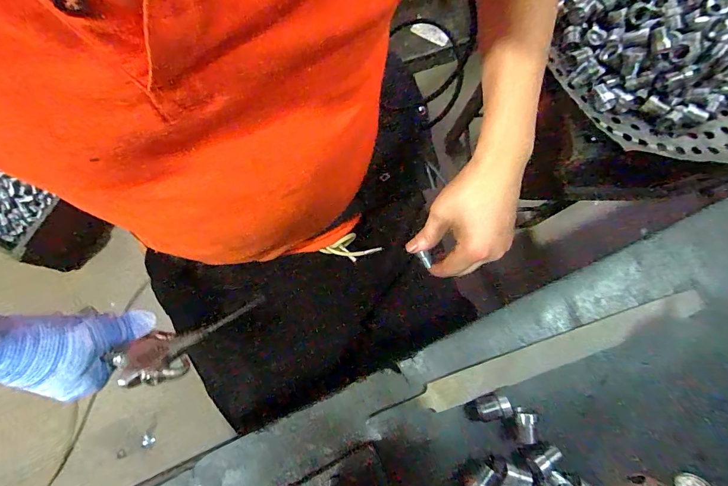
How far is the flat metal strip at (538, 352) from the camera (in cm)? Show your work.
Edges: (366, 422), (701, 297)
Actual size ≈ 30.1 cm
Apparent size = sqrt((701 - 366)^2 + (422 - 297)^2) = 358 px
Focal length ≈ 380 px
Depth = focal length * actual size / apparent size = 380 * 30.1 / 358 = 31.9 cm
